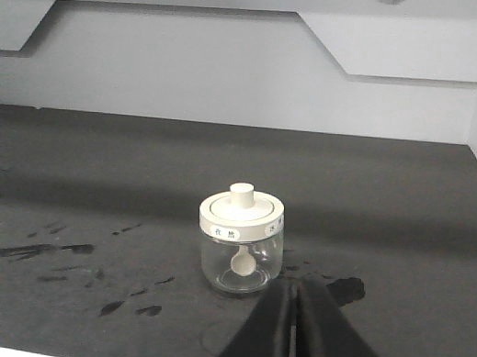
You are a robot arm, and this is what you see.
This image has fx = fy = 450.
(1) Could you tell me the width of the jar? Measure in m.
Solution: 0.074
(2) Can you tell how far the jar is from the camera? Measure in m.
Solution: 0.409
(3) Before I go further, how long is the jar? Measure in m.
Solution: 0.106
